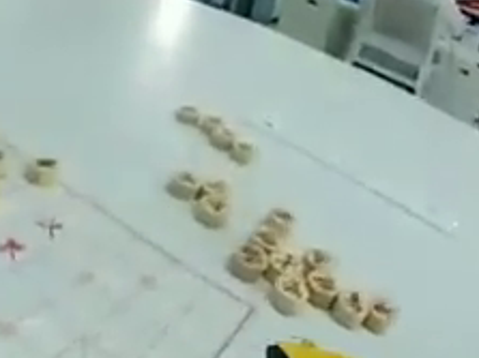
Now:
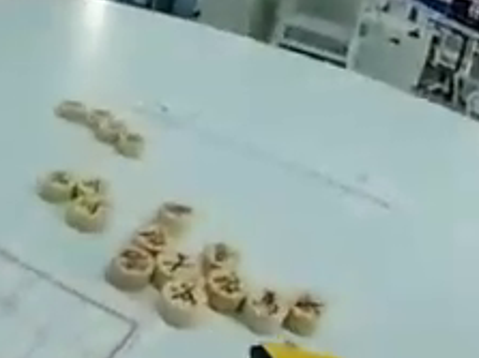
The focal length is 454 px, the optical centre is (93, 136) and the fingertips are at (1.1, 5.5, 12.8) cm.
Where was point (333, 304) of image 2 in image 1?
[401, 310]
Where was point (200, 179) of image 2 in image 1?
[301, 190]
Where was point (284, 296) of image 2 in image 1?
[365, 299]
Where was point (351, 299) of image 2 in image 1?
[417, 307]
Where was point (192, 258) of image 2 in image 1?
[296, 258]
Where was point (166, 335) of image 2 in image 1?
[276, 320]
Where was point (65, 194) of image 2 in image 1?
[192, 192]
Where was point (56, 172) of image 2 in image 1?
[185, 172]
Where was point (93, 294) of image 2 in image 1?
[219, 281]
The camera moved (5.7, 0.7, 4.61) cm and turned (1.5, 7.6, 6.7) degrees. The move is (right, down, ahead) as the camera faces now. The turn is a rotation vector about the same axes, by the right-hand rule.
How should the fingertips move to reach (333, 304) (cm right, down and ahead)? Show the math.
In image 1: (401, 310)
Lens distortion: too large to triangulate
Depth ≈ 25.0 cm
Right of the camera ≈ 15.6 cm
Down from the camera ≈ 10.9 cm
Offset = (right, down, depth) − fingertips = (15.6, 10.9, 25.0) − (1.1, 5.5, 12.8) = (14.5, 5.4, 12.2) cm
Between the fingers? no
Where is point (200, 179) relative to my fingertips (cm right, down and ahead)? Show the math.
In image 1: (301, 190)
Lens distortion: too large to triangulate
Depth ≈ 37.7 cm
Right of the camera ≈ 9.2 cm
Down from the camera ≈ 3.6 cm
Offset = (right, down, depth) − fingertips = (9.2, 3.6, 37.7) − (1.1, 5.5, 12.8) = (8.1, -1.9, 24.9) cm
Between the fingers? no
